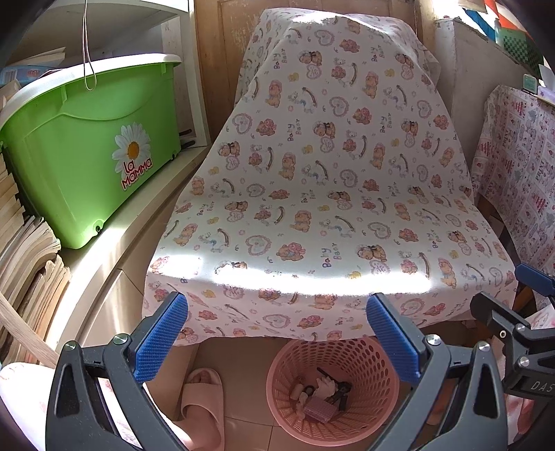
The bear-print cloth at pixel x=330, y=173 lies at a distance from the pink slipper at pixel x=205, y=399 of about 57.9 cm.
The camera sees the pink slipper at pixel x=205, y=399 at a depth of 37.9 cm.
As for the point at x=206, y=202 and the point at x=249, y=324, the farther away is the point at x=206, y=202.
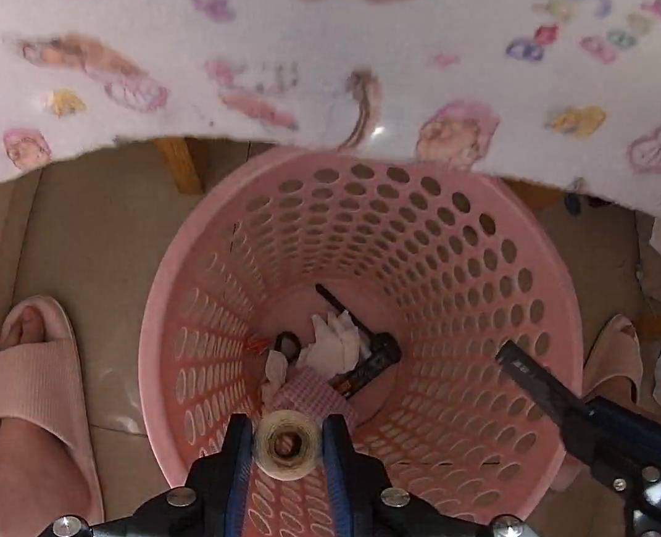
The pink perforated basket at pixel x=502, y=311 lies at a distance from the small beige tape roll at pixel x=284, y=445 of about 19.7 cm.
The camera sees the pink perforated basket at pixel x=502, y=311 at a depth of 24.9 cm.
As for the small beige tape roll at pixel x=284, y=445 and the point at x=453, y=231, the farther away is the point at x=453, y=231.
